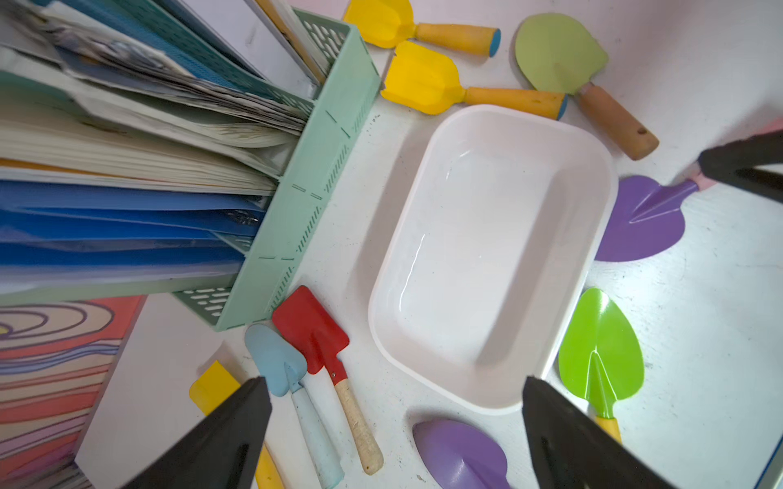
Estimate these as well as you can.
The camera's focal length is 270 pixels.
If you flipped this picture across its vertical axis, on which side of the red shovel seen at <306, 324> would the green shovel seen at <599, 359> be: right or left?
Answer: Left
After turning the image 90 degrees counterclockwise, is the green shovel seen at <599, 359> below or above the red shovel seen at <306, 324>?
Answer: Above
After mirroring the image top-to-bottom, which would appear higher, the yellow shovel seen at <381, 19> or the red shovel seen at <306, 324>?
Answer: The red shovel
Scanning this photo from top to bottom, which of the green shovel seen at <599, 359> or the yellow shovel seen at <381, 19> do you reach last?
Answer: The green shovel
